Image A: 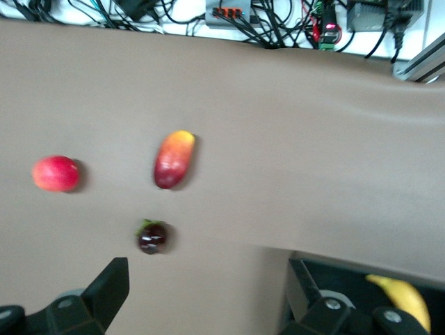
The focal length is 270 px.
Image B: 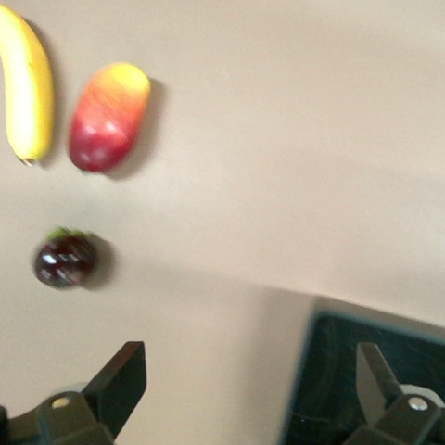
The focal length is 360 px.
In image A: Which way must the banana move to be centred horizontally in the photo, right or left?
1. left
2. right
1
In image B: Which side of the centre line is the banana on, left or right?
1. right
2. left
2
